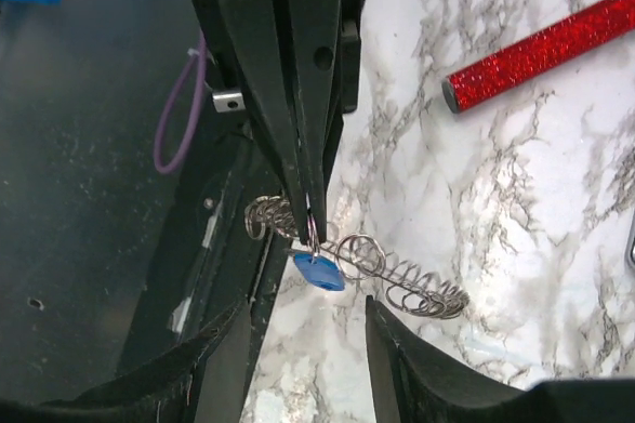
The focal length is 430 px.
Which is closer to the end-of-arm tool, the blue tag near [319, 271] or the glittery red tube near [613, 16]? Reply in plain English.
It's the blue tag.

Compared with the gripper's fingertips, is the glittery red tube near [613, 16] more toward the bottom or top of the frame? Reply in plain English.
The glittery red tube near [613, 16] is closer to the top edge than the gripper's fingertips.

